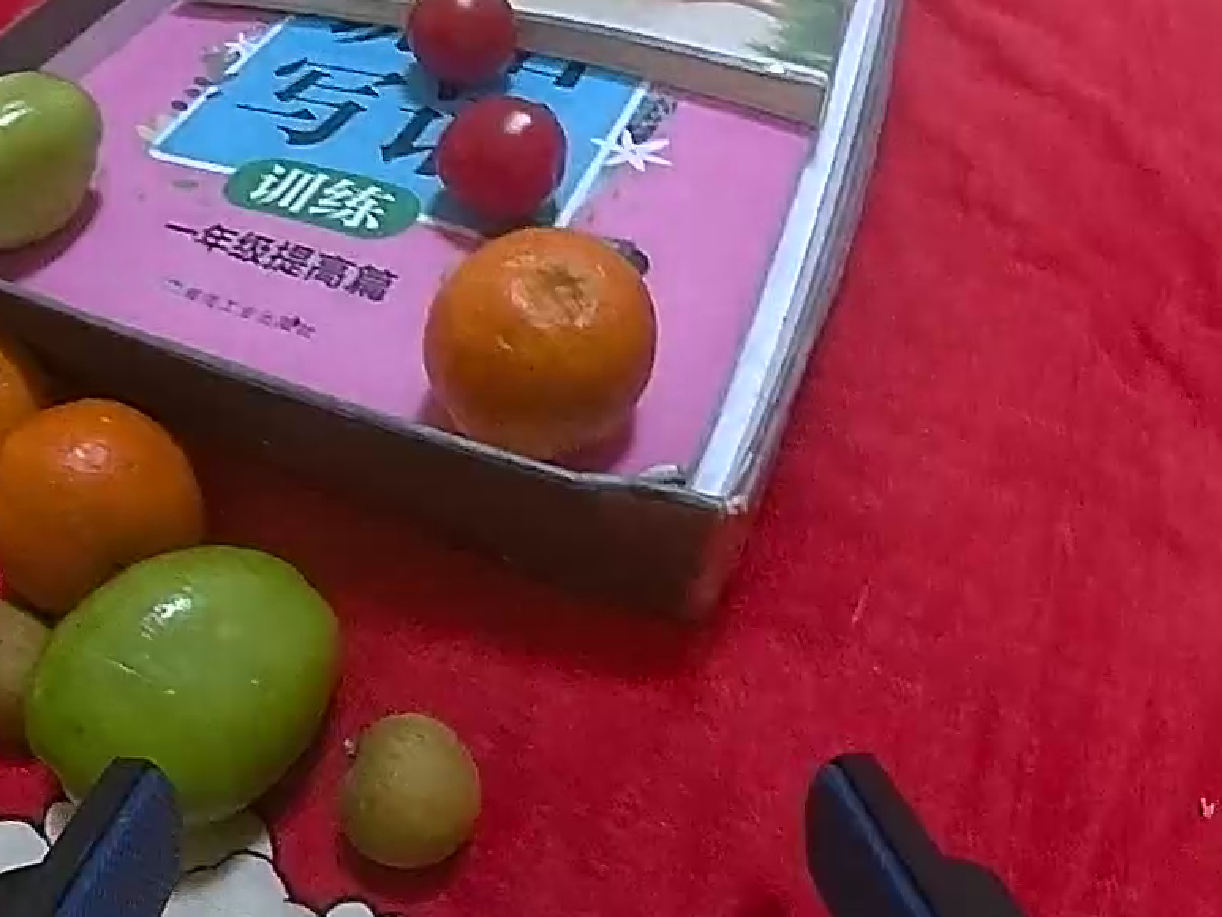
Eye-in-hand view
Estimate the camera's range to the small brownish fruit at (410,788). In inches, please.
5.5
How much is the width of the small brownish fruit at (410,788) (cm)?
2.2
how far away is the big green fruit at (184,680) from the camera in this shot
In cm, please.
13.8
